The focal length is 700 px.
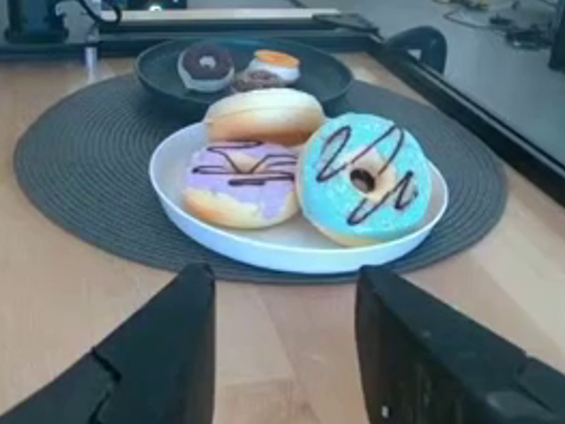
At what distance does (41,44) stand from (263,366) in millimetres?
481

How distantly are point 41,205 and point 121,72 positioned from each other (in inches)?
10.63

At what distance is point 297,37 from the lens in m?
0.788

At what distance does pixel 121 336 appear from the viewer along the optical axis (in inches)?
3.14

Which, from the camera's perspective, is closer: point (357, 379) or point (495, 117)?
point (357, 379)

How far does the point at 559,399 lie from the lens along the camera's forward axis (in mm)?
71

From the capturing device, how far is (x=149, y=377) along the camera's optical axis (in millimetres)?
70

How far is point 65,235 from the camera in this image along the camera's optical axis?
41.7 centimetres

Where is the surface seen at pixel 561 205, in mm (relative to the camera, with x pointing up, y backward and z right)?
(5, -507, 194)

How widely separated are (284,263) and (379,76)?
0.388 metres

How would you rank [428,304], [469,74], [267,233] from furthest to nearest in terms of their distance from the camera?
1. [469,74]
2. [267,233]
3. [428,304]

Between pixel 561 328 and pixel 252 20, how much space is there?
556mm

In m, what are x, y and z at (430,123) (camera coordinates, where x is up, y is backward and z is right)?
(0.076, -0.615, 0.126)

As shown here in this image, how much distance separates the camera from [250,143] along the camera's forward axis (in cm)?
46.9

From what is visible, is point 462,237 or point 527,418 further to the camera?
point 462,237

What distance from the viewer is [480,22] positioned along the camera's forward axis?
461.9cm

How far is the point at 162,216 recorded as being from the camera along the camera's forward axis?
0.444 meters

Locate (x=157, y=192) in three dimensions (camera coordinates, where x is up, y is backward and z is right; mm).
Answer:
(12, -425, -77)

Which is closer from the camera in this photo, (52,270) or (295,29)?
(52,270)

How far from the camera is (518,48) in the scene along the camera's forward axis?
13.719 feet

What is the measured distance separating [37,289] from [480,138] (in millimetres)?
387

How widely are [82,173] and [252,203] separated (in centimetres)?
14.1

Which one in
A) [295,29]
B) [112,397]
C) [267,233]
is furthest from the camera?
[295,29]
